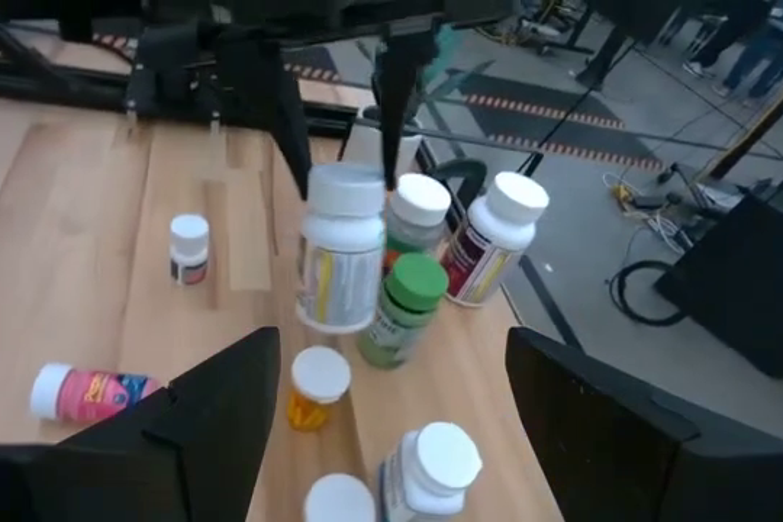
- wrist view, how much up or down to line the jaws with the pink bottle at (x=79, y=396)?
- down 14.6 centimetres
- wrist view, how much up or down to line the jaws with the small white bottle at (x=434, y=464)?
- down 14.4 centimetres
- Is the gripper to the left of the small white bottle at (x=434, y=464) in the image? Yes or no?
- yes
- How far must I translate sideways so my jaws align with the pink bottle at (x=79, y=396)?
- left 20.5 centimetres
- How far must the fingertips go to be at the white-capped medicine bottle at (x=340, y=260)?
- 15.4 centimetres
- How far should I advance the hand so its fingertips are level with the small white bottle at (x=434, y=464)?
- 11.3 centimetres
- In the left-right direction, how far is the green bottle at (x=413, y=287) from the fingers?
- right 3.1 centimetres
